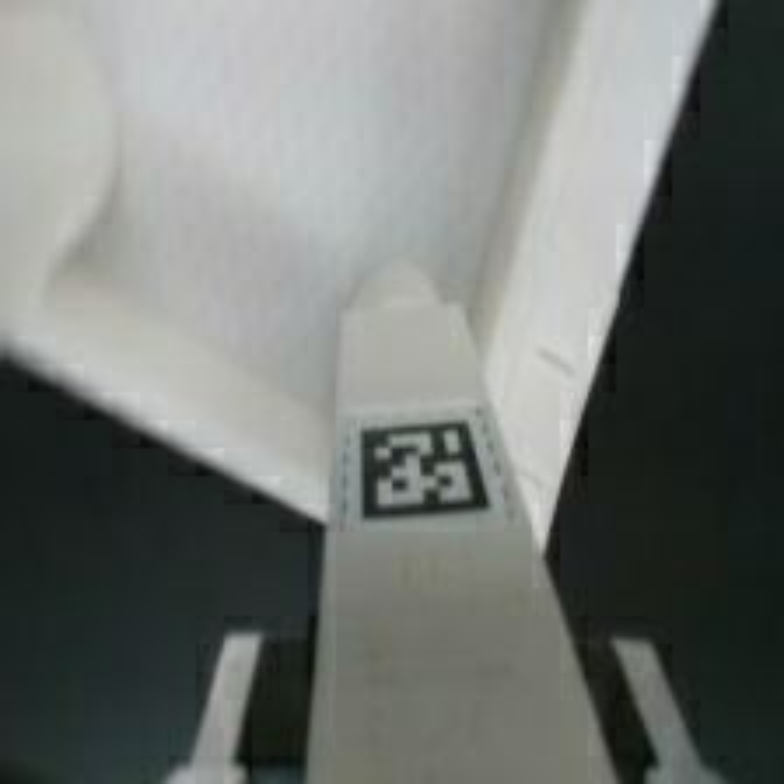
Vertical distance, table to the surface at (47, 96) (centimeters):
3.4
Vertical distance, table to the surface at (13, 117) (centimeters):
4.9
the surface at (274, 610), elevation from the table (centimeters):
0.0
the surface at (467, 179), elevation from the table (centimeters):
0.0
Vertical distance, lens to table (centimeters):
16.4
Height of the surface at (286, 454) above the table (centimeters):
2.7
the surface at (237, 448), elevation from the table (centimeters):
2.9
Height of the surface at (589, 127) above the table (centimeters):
2.7
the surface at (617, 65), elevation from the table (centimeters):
2.7
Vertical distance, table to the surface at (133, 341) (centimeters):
1.8
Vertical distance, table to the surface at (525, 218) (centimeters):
2.6
